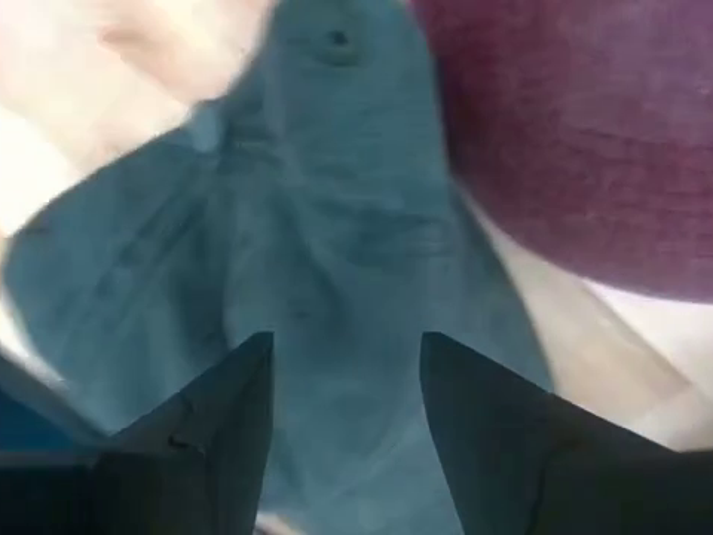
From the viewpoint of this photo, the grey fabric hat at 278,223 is 0.151m away.
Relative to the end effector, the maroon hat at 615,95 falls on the right.
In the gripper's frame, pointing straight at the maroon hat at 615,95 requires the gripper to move up.
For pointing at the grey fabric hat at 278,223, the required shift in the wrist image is up.
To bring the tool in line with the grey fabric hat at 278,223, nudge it left.
